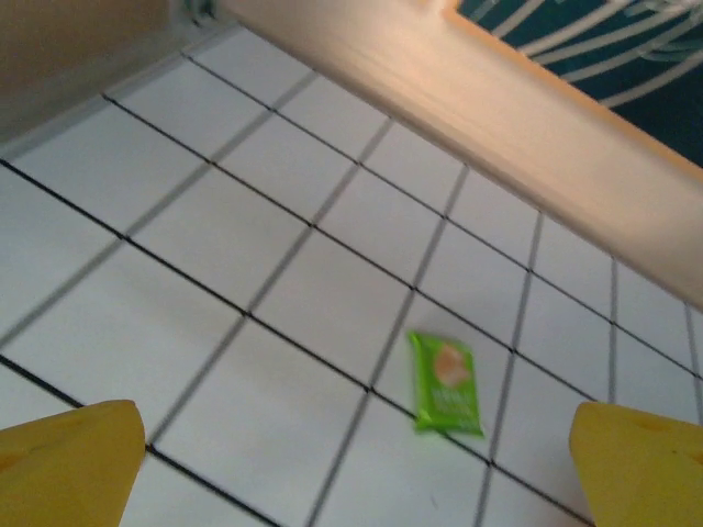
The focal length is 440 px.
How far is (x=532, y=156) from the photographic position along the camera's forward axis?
48.7 cm

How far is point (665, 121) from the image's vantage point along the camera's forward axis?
0.419 metres

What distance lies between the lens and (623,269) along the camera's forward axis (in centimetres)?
48.6

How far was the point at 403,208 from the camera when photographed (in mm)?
414

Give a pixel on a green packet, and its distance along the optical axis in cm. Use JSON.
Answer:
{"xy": [447, 385], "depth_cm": 30.7}

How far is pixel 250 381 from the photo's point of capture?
0.906 ft

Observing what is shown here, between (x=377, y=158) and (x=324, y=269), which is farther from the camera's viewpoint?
(x=377, y=158)

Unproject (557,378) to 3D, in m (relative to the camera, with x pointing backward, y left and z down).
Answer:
(-0.367, -0.177, 0.095)

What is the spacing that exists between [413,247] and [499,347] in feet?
0.367

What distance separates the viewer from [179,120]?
1.234 feet

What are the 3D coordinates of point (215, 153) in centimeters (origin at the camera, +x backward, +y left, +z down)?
(-37.0, 11.4, -9.6)

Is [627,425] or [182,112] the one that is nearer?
[627,425]

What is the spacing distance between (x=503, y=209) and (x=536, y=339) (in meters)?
0.153

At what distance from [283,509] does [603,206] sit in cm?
45.9

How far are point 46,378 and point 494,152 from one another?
0.467m

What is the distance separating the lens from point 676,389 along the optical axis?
16.13 inches

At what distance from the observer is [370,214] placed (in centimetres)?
39.4

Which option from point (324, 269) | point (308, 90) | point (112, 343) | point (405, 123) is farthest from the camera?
point (405, 123)
